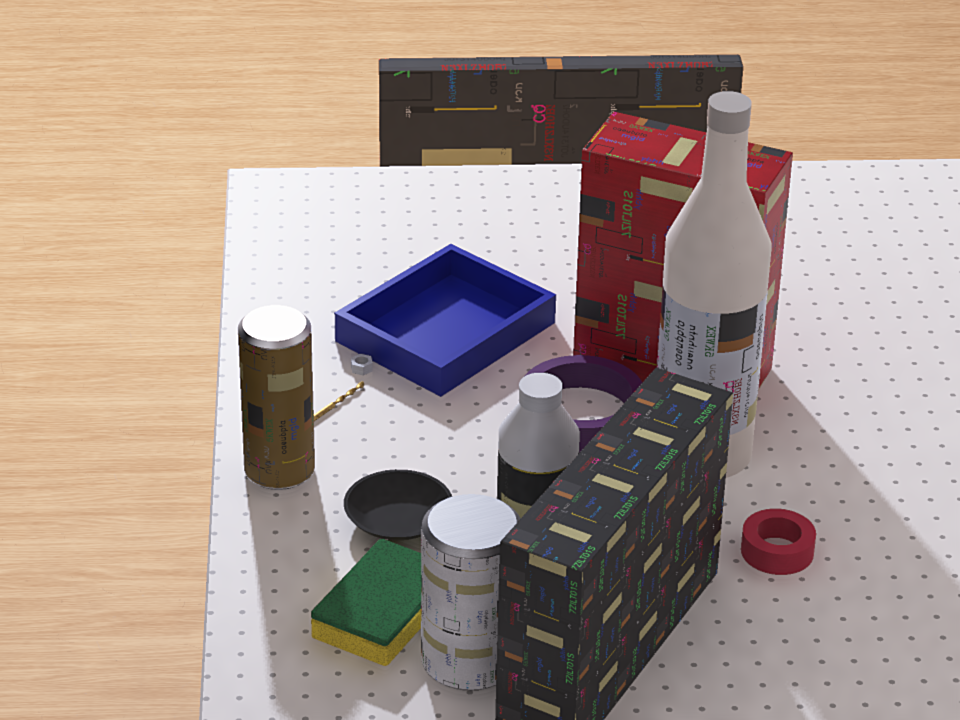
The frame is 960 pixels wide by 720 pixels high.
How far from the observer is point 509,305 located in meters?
2.11

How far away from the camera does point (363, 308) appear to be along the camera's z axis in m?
2.07

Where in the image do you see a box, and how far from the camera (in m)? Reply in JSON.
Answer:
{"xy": [613, 553], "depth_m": 1.624}

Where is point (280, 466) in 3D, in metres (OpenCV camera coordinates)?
(-0.146, 0.078, 1.887)

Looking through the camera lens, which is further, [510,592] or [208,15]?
[208,15]

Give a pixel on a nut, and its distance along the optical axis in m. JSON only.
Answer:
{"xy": [361, 364], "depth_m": 2.024}

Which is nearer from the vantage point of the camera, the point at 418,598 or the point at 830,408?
the point at 418,598

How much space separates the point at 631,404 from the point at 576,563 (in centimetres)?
17.4

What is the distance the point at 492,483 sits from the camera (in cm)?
191.5

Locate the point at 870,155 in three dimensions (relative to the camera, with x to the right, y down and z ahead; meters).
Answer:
(0.604, -0.316, 3.980)

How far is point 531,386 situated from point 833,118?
238.0 centimetres

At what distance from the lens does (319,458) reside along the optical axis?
1.94 metres

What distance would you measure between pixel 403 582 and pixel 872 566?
1.114ft

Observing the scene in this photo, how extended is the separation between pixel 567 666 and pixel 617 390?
412 mm

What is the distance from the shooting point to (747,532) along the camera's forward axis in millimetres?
1842

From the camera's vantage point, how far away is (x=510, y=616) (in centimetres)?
163.5

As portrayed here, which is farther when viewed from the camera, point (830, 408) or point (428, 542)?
point (830, 408)

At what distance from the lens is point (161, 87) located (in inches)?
162.26

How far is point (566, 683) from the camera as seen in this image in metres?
1.64
